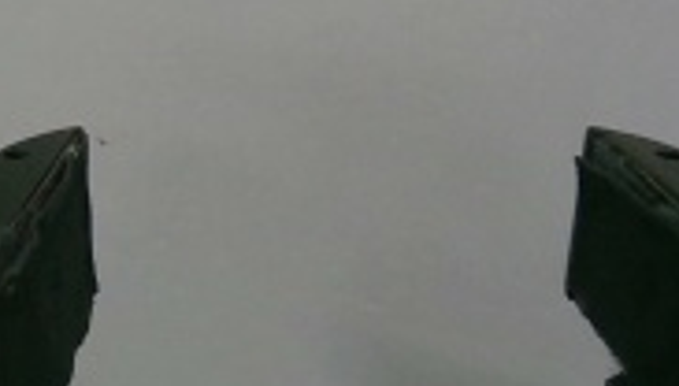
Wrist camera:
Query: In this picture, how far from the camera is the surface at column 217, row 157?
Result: Approximately 16.5 cm.
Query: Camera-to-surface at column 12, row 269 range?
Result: Approximately 7.0 cm.
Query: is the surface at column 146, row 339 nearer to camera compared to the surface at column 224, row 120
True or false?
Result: True.
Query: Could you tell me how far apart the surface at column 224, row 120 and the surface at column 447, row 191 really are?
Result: Approximately 4.9 cm.
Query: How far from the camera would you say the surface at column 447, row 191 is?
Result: Approximately 16.0 cm.
